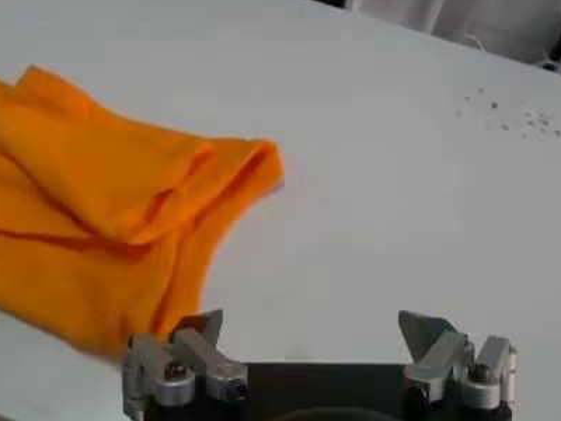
Query: Of point (132, 272) and point (244, 184), which sits deeper in the scene?
Result: Point (244, 184) lies farther out.
Query: Tell me if point (25, 359) is nearer to the camera than 300 millimetres.
Result: yes
Query: Measure the straight-line distance from point (244, 184) to point (244, 176).
Result: It's about 8 millimetres.
Query: Between point (103, 308) and point (557, 7), which is further from where the shot was taken?
Result: Point (557, 7) is deeper.
Query: Which is closer to where the photo was taken from, point (244, 176) or point (391, 13)?
Result: Looks like point (244, 176).
